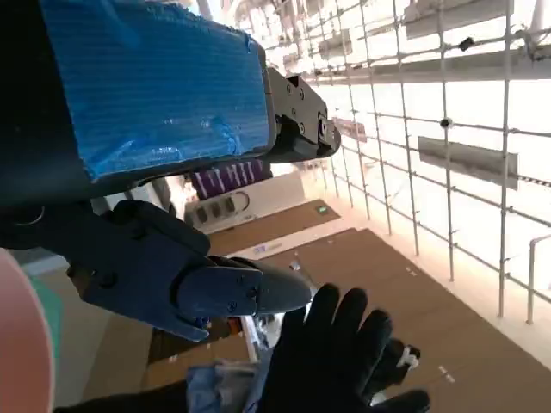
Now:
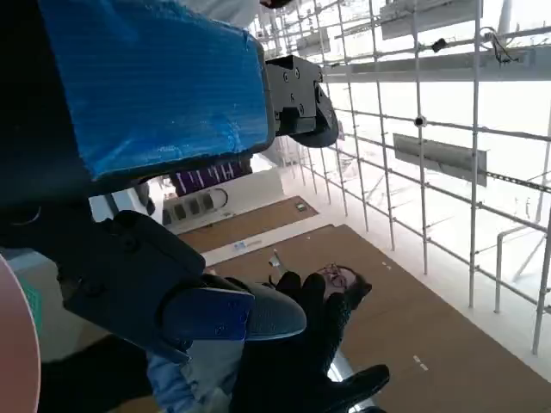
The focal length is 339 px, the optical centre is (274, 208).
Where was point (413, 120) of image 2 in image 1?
[439, 122]
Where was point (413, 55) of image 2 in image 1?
[439, 55]
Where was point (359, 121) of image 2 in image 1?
[382, 124]
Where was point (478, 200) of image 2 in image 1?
[508, 204]
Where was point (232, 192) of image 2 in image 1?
[253, 195]
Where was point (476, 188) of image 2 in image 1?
[506, 192]
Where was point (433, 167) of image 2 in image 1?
[460, 170]
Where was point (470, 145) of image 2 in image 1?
[500, 147]
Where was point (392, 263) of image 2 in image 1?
[416, 269]
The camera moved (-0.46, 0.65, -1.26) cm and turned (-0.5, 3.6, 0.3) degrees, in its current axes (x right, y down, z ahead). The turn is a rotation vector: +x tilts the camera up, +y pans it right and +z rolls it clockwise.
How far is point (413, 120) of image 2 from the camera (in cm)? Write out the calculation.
Match in image 1: (439, 122)
Lens distortion: small
With the camera's turn undone = (439, 122) rotated by (0.5, -3.6, -0.3) degrees = (413, 120)
Disparity in x = 413 - 413 = 0 px, too small to triangulate
Depth ≈ 314.8 cm
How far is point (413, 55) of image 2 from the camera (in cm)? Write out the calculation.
Match in image 1: (439, 55)
Lens distortion: small
With the camera's turn undone = (439, 55) rotated by (0.5, -3.6, -0.3) degrees = (413, 55)
Disparity in x = 413 - 413 = 0 px, too small to triangulate
Depth ≈ 289.9 cm
